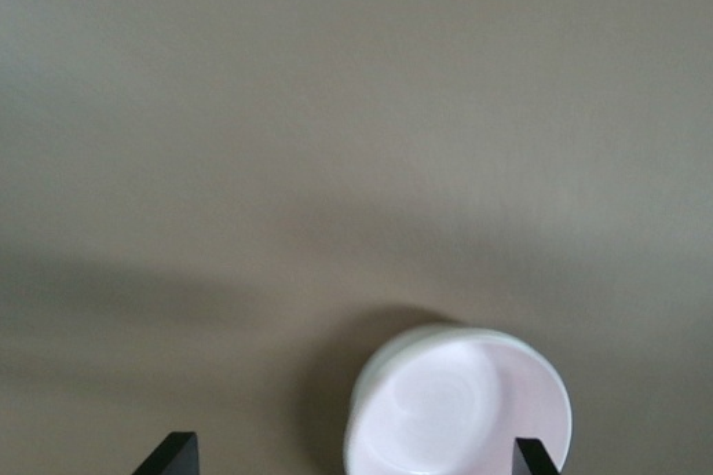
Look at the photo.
1. Find a pink bowl and give the pixel.
(459, 441)
